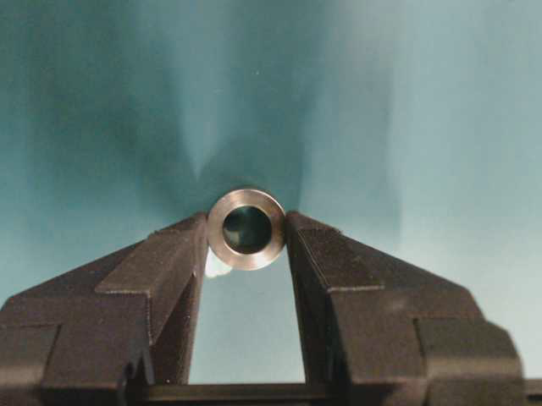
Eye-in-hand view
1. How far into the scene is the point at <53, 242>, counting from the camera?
Measured from the camera, the point at <53, 242> is 15.9 cm away.
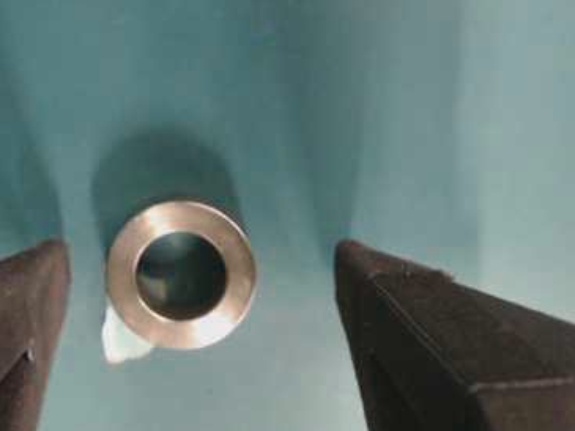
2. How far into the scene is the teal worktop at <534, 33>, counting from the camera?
Measured from the camera, the teal worktop at <534, 33> is 16.2 cm away.
